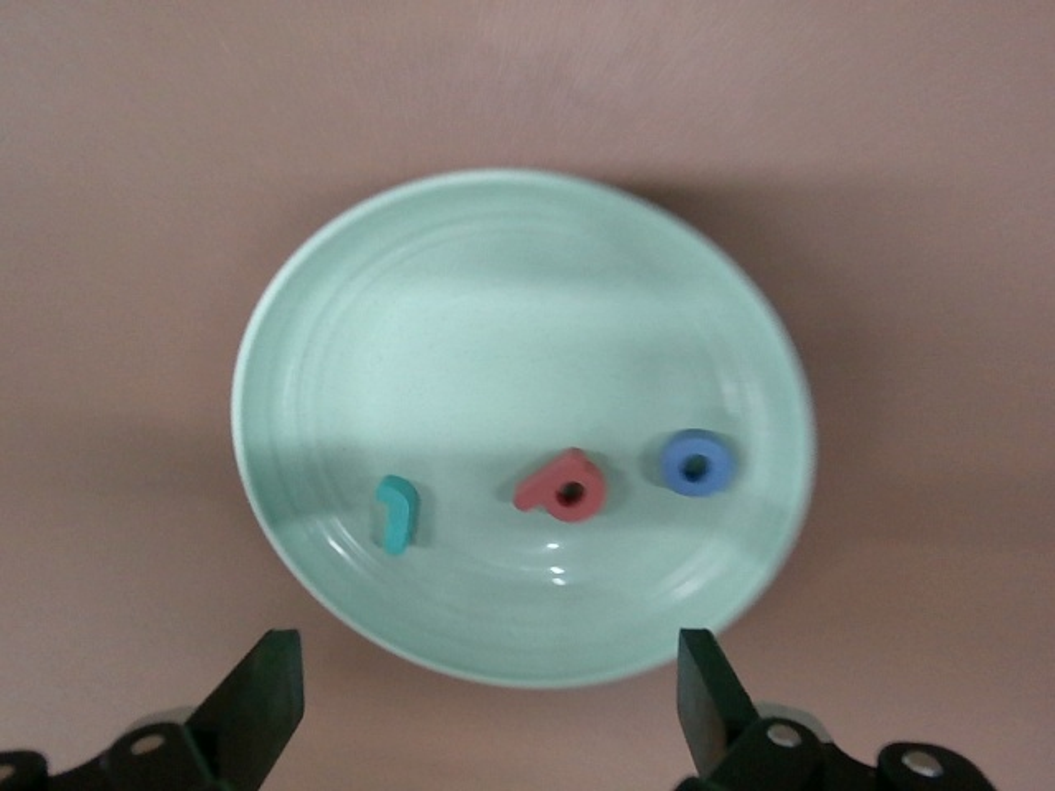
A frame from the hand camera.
<question>For my lab report, what is the width of the green plate at column 497, row 280?
A: 7.6in B: 4.5in</question>
<answer>A</answer>
<question>Find the distance between the green plate at column 497, row 280 and the camera.
A: 4.1in B: 8.3in</question>
<answer>B</answer>
